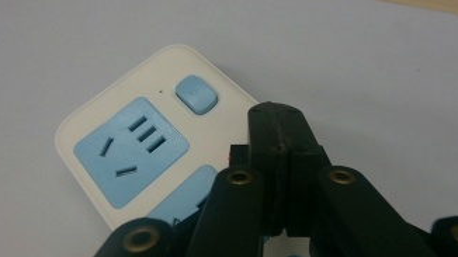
To fit around the blue button, the fingers should spread 12 millimetres.
The z-distance from the camera to the blue button is 126 millimetres.
The power strip appears at a camera distance of 117 millimetres.
